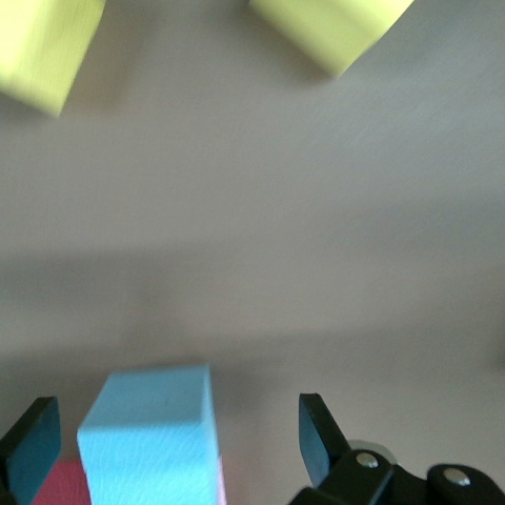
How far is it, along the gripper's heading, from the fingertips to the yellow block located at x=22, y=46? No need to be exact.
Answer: 17 millimeters
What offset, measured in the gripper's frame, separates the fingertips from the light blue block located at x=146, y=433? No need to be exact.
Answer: left: 16 millimeters / down: 24 millimeters / forward: 18 millimeters
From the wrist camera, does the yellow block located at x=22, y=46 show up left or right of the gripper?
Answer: left
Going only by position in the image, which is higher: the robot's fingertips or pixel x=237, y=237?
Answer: pixel x=237, y=237
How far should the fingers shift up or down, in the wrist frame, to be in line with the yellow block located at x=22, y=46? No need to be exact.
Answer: up: 143 millimeters
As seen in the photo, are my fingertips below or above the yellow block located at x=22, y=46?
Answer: below
